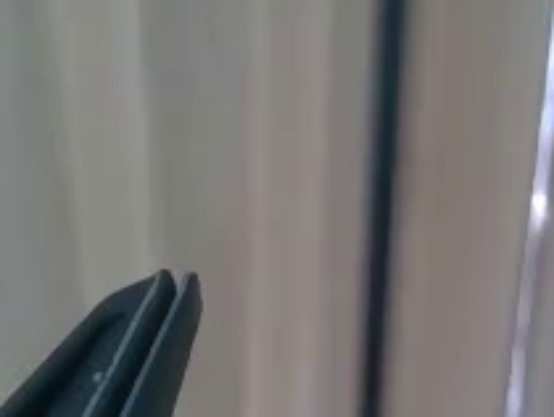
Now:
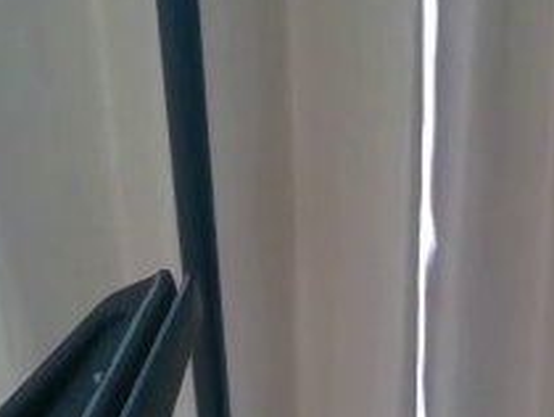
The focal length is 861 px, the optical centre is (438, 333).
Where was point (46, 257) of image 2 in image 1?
[196, 214]
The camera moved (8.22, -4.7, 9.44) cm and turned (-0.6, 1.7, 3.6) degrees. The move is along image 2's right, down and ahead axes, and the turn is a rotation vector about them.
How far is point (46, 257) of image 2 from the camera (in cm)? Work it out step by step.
In image 1: (196, 214)
Lens distortion: small
Corrected for the turn = (196, 214) rotated by (0.6, -1.7, -3.6) degrees = (160, 220)
Shift in x = 160 - 46 = 114 px
Pixels from centre = 160 - 438 = -278 px
Depth = (focal length * move right - pixels from centre * move ahead) / shift = (861 * 8.22 - (-278) * 9.44) / 114 = (7077.42 - (-2624.32)) / 114 = 9701.74 / 114 = 85.1 cm
